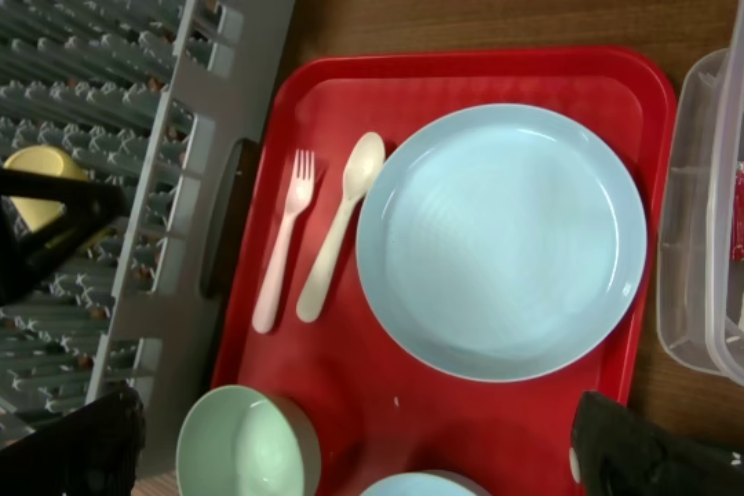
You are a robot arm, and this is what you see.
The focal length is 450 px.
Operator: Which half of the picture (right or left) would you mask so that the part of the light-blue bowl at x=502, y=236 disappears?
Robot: right
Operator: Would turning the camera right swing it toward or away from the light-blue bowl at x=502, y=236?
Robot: toward
